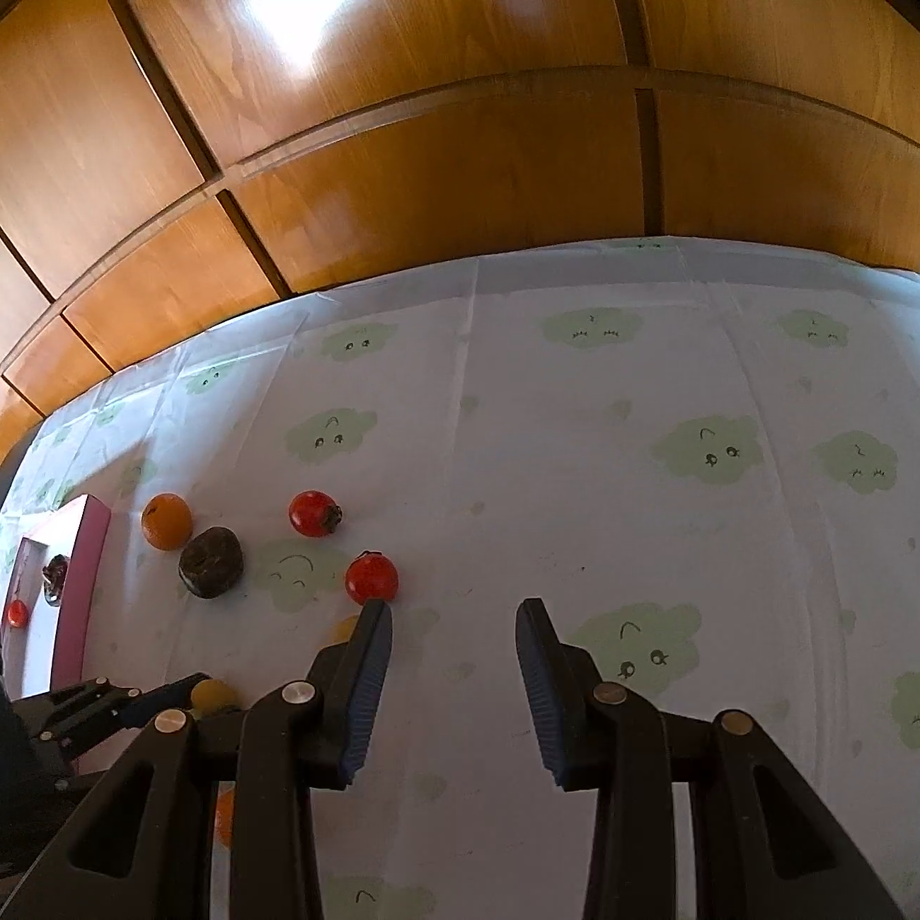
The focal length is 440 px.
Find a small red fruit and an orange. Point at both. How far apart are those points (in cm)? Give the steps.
Small red fruit: at (314, 515), depth ≈ 22.4 cm
Orange: at (165, 519), depth ≈ 24.4 cm
Offset across the image ≈ 11.8 cm
Depth offset = 24.4 - 22.4 = 2.0 cm
Straight-line distance = sqrt(offset across the image^2 + depth offset^2) = sqrt(11.8^2 + 2.0^2) = 12.0 cm
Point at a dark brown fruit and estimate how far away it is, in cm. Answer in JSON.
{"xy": [212, 557], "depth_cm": 22.4}
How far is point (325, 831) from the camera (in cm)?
15.1
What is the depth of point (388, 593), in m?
0.199
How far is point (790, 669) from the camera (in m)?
0.139
